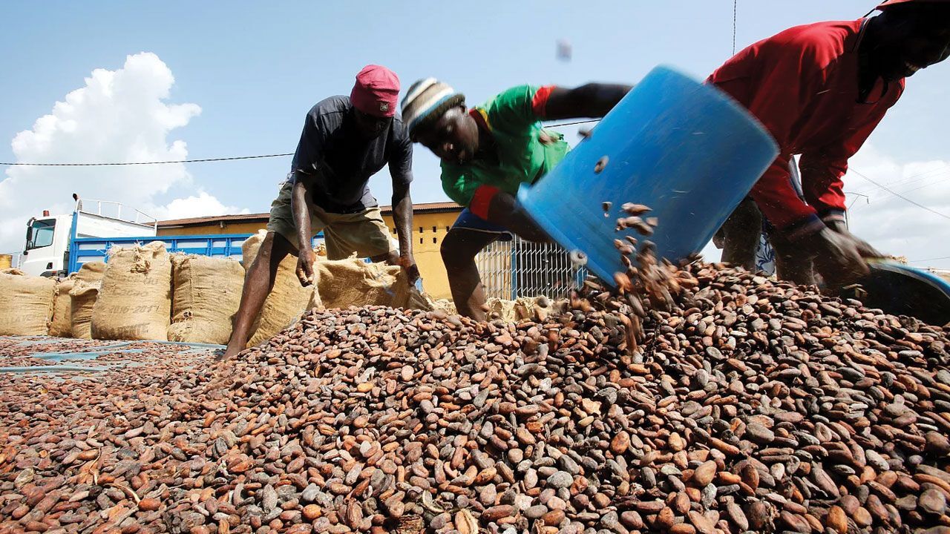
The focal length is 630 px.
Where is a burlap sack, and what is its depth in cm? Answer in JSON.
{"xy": [279, 296], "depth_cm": 387.9}
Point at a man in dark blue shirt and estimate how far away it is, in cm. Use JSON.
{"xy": [336, 193], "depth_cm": 312.7}
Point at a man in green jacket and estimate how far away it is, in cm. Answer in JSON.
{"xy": [493, 162], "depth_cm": 265.6}
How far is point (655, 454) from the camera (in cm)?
155.8
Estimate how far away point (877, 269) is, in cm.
233.4
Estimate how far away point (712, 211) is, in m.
2.105
